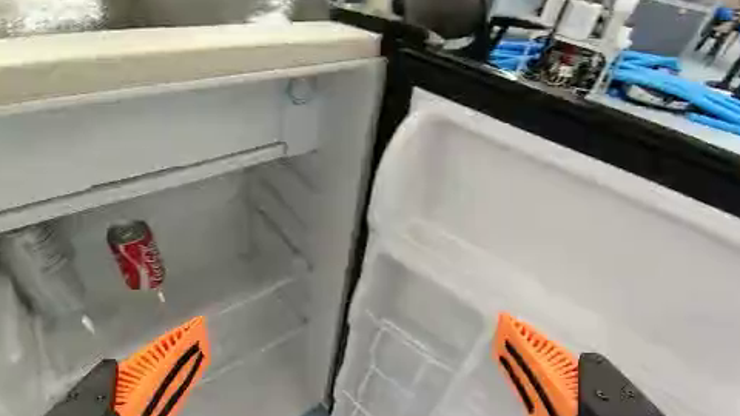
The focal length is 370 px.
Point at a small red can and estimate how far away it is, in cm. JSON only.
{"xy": [130, 238], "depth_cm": 51.5}
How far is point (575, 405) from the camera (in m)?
0.12
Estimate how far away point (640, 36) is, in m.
3.02
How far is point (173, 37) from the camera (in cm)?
25.5
